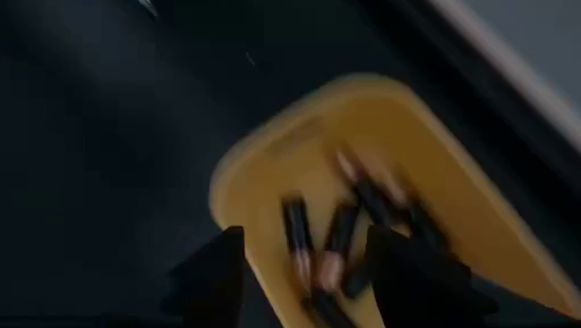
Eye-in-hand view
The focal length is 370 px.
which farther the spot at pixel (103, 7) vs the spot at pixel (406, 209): The spot at pixel (103, 7).
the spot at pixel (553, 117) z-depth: 8 in.
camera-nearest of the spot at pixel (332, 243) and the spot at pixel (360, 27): The spot at pixel (332, 243).
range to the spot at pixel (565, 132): 8 in.
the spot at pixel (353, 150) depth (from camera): 9 in.
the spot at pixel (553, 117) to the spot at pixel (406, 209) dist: 4 in.
